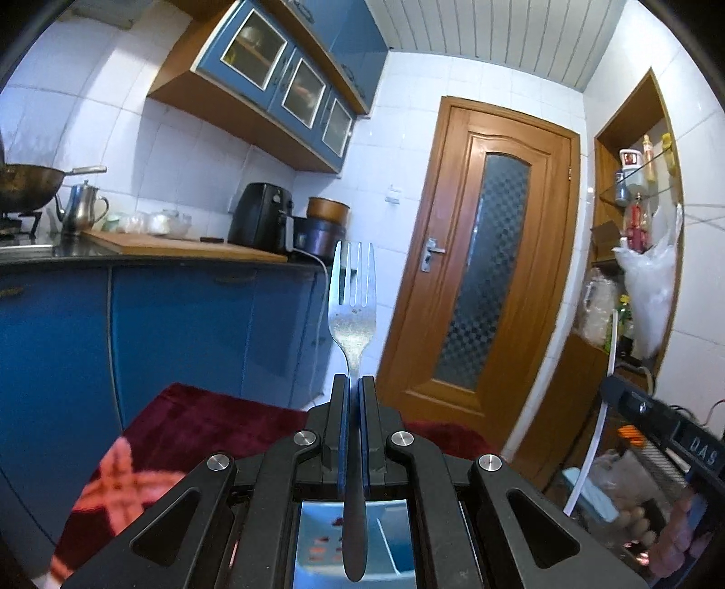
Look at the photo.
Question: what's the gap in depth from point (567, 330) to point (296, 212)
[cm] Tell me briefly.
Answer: The distance from the camera to point (296, 212) exceeds that to point (567, 330) by 48.7 centimetres.

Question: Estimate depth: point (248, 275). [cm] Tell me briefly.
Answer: Point (248, 275) has a depth from the camera of 76.1 centimetres.

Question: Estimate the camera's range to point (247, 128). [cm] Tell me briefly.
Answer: The distance from the camera to point (247, 128) is 93.4 centimetres.

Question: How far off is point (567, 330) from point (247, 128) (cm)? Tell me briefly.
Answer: Straight-line distance, point (247, 128) to point (567, 330): 176.5 centimetres.

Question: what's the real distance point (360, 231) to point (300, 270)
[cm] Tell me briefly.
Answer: A string stretched from point (360, 231) to point (300, 270) would measure 58.0 centimetres.

